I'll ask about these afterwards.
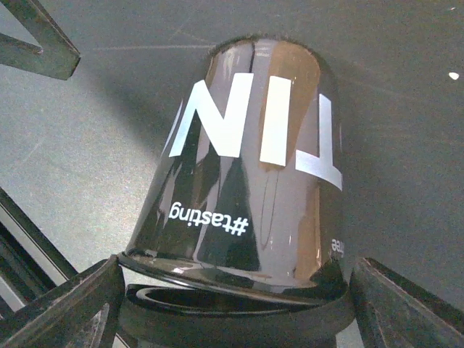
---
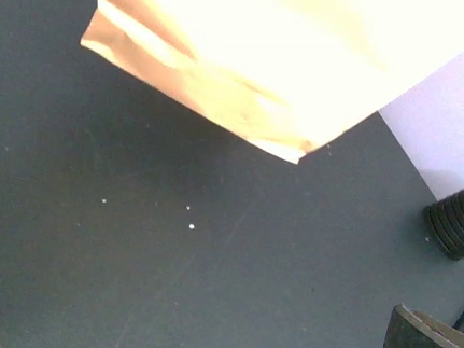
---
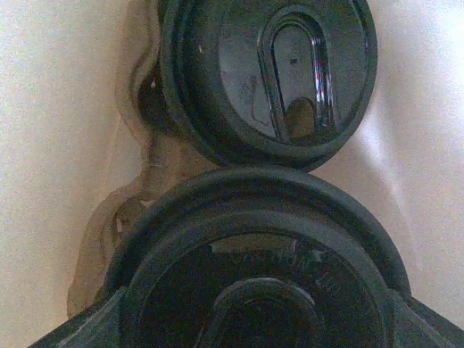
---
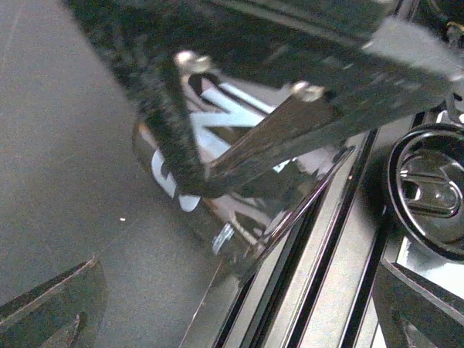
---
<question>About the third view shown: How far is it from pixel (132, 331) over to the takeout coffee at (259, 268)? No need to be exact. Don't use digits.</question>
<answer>thirty-five millimetres</answer>
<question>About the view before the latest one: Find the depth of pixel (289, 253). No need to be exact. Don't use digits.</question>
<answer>eighty-two millimetres</answer>
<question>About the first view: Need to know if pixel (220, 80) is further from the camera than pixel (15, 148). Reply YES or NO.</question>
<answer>NO</answer>
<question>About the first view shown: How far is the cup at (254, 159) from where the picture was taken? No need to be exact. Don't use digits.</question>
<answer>eighty-six millimetres</answer>
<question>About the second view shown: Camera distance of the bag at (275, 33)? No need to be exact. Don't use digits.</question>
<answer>two hundred forty-seven millimetres</answer>
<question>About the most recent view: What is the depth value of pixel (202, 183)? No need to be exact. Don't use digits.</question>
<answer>one hundred millimetres</answer>
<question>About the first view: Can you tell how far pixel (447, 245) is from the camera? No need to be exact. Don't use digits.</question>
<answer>one hundred forty-three millimetres</answer>
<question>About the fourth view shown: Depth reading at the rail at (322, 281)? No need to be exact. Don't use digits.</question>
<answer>one hundred eighty millimetres</answer>
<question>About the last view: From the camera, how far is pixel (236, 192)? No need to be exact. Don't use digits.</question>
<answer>one hundred twenty-five millimetres</answer>
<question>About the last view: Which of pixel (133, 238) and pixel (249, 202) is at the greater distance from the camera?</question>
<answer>pixel (133, 238)</answer>
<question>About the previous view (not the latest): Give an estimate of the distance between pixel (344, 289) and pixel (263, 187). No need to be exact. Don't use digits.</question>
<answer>thirty-four millimetres</answer>
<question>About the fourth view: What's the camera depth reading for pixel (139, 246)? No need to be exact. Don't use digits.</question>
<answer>one hundred seventy-nine millimetres</answer>
